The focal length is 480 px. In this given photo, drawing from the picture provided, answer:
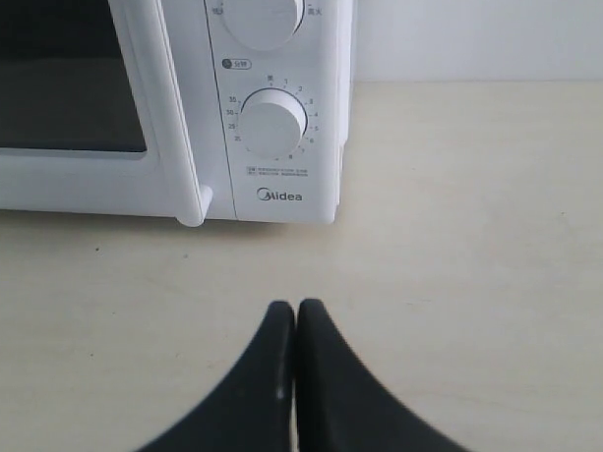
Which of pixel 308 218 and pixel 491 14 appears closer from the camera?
pixel 308 218

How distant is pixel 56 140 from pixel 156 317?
0.144 m

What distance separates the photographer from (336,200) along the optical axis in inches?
15.31

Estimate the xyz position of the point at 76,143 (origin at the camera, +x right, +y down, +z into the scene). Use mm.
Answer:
(-158, -58, 340)

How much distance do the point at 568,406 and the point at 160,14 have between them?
317 millimetres

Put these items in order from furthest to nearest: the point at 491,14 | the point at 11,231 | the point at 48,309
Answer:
the point at 491,14 > the point at 11,231 > the point at 48,309

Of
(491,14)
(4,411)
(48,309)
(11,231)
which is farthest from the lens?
(491,14)

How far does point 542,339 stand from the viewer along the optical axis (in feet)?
1.045

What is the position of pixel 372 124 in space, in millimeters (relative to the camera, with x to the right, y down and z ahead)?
(83, -120, 565)

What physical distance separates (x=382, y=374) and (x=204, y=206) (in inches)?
6.63

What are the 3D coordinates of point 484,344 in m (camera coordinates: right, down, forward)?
(0.117, 0.075, 0.317)

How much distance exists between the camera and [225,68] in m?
0.315

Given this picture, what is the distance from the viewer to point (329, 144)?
34.3 centimetres

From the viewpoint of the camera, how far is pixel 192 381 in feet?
0.995

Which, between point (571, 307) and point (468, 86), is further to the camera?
point (468, 86)

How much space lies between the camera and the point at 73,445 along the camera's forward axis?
0.275 metres

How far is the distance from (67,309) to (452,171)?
36.0cm

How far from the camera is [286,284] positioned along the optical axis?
1.197 ft

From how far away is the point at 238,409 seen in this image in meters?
0.073

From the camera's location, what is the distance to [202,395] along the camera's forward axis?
296mm

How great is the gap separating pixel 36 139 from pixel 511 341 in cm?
35.0

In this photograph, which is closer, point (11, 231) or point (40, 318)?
point (40, 318)

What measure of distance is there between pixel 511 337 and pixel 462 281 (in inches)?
2.11
